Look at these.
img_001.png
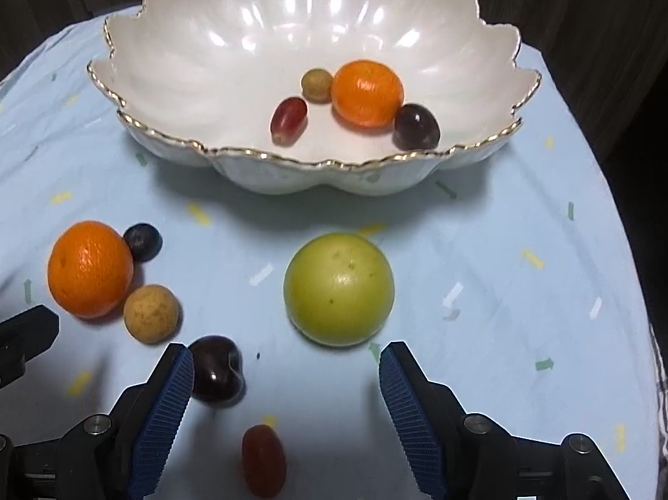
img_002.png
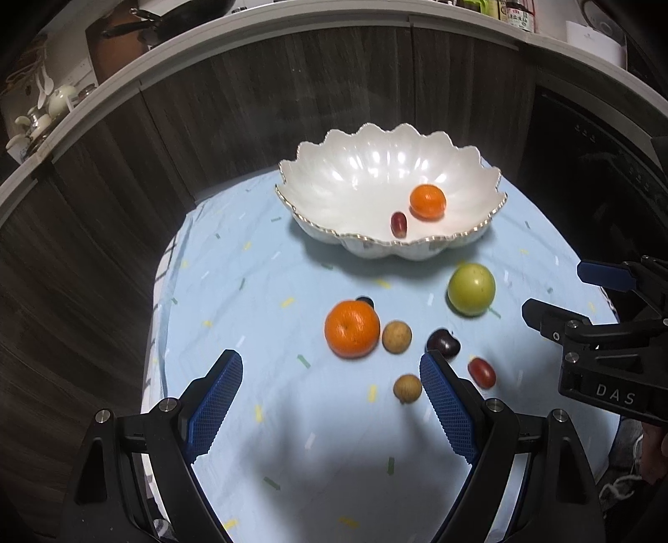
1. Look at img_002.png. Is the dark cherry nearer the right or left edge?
right
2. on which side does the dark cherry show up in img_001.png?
left
